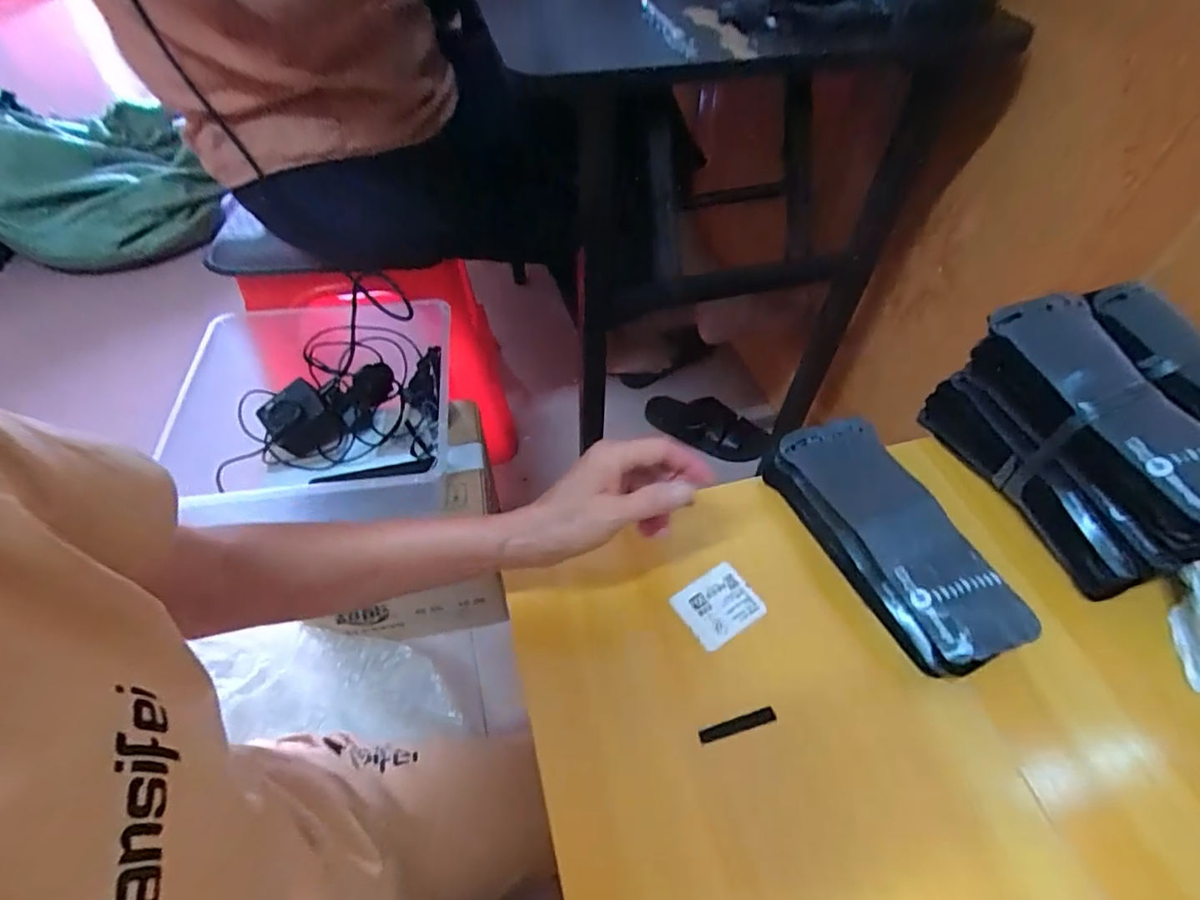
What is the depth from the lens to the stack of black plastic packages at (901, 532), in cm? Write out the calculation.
Opposite edges: (793, 432), (992, 660)
Actual span across the line of sight ~ 23.2 cm
Span in the image = sqrt((992 - 793)**2 + (660 - 432)**2) = 303 px
Focal length ~ 580 px
Distance = focal length * actual span / span in the image = 580 * 23.2 / 303 = 44.4 cm
